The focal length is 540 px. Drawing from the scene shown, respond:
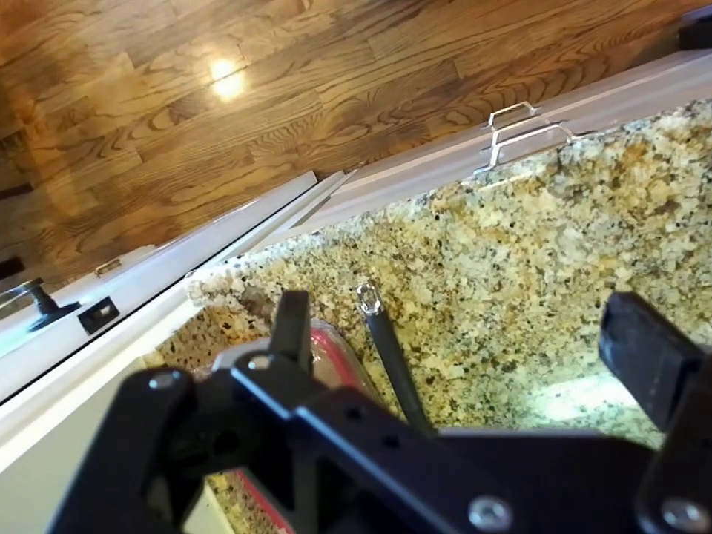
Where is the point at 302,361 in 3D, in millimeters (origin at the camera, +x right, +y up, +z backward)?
(-13, -23, -132)

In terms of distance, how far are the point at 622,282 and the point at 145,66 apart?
1.455m

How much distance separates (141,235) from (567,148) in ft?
4.977

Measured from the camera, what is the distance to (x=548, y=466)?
8.9cm

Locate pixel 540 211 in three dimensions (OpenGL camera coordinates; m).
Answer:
(0.163, 0.050, -0.481)

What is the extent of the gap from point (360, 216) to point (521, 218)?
150 millimetres

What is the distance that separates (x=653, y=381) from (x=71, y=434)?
16.14 inches

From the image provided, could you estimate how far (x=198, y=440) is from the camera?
4.38 inches

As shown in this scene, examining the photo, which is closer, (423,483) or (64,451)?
(423,483)

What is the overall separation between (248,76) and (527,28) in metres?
0.723

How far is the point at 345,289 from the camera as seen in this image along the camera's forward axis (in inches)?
21.45

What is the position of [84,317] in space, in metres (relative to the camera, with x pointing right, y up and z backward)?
(-0.311, -0.057, -0.625)

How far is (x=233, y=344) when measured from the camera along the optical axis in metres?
0.595

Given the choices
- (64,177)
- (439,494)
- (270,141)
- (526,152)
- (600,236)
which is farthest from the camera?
(64,177)

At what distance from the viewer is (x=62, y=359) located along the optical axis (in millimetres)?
579

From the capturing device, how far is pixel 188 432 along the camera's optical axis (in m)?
0.105

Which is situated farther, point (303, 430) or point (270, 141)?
point (270, 141)

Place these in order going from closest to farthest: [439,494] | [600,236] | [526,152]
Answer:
[439,494]
[600,236]
[526,152]

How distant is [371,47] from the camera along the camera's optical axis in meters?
1.375

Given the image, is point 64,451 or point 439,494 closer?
point 439,494

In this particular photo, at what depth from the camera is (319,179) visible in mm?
1515

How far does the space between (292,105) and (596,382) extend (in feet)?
3.828

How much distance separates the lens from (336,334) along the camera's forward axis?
53.6 centimetres
